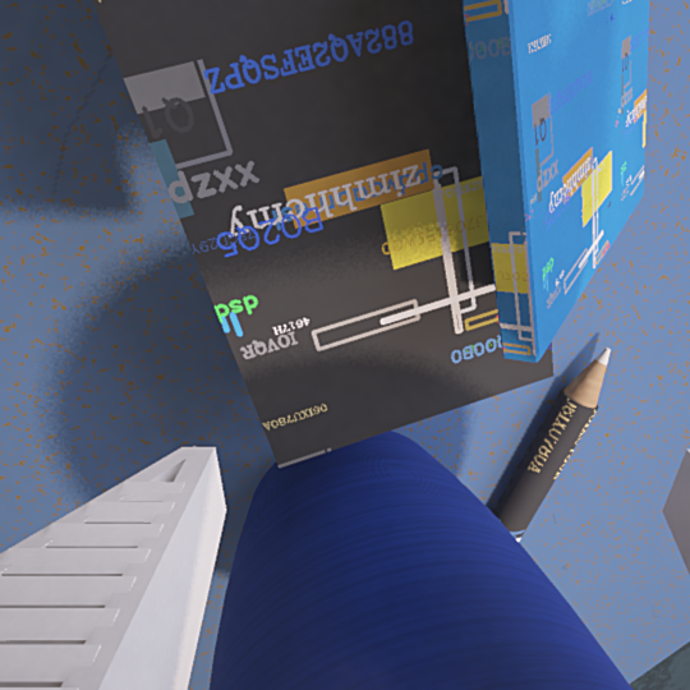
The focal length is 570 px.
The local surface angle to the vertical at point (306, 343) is 90 deg.
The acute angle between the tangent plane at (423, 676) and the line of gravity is 2 deg.
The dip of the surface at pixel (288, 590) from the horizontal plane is 83 deg.
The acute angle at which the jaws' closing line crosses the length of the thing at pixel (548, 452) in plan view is 69 deg.
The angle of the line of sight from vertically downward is 30 deg.
